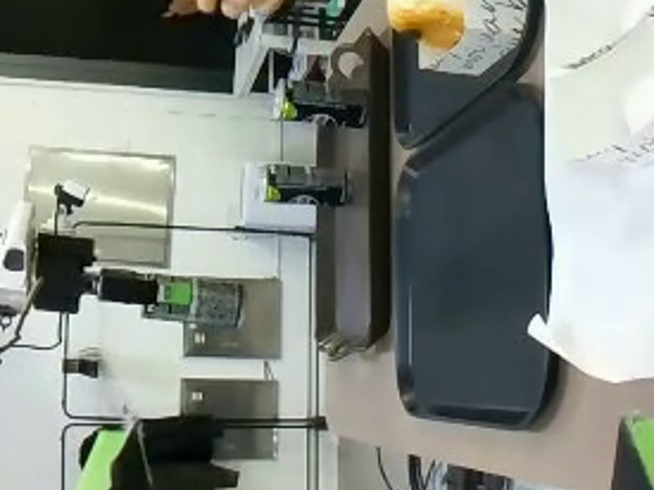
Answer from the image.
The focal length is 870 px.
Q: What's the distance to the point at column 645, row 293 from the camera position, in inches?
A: ~17.3 inches
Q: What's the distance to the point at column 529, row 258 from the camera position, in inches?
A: ~24.2 inches
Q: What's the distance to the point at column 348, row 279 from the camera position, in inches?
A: ~41.4 inches
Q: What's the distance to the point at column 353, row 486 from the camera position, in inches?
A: ~161.4 inches
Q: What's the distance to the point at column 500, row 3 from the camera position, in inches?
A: ~25.0 inches
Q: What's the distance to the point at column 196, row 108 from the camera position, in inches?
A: ~167.6 inches
